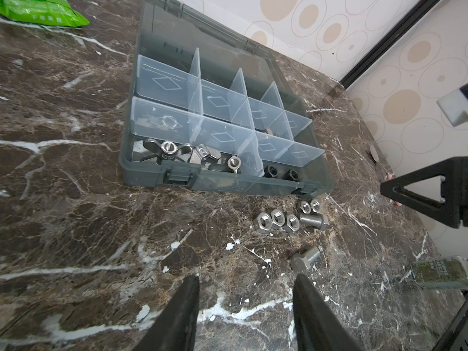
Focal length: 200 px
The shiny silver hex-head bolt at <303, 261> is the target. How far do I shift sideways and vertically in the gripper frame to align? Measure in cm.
To line the gripper up with the shiny silver hex-head bolt at <303, 261> in its own frame, it should move 7.7 cm to the right and 12.0 cm down.
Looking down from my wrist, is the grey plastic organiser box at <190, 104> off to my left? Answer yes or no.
Yes.
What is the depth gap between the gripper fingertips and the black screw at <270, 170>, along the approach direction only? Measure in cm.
Along the tool axis, the black screw at <270, 170> sits beyond the tool tip by 23.2 cm.
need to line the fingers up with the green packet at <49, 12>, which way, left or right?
From the hand's current position, the green packet at <49, 12> is to the left.
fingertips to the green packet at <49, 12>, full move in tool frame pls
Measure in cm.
In the end effector's own frame, reaching the green packet at <49, 12> takes a move of 23.7 cm to the left, 14.6 cm up and 24.1 cm forward.
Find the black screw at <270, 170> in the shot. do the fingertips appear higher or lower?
In the shot, the fingertips appear lower than the black screw at <270, 170>.
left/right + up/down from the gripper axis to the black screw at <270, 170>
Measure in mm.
The in-plane displacement from the gripper axis to the black screw at <270, 170> amounts to 43 mm to the right and 51 mm down.
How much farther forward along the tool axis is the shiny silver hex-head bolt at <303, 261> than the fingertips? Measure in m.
The remaining forward travel before the fingers are even with the shiny silver hex-head bolt at <303, 261> is 0.119 m.
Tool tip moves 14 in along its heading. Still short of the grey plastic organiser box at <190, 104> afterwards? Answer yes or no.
No.
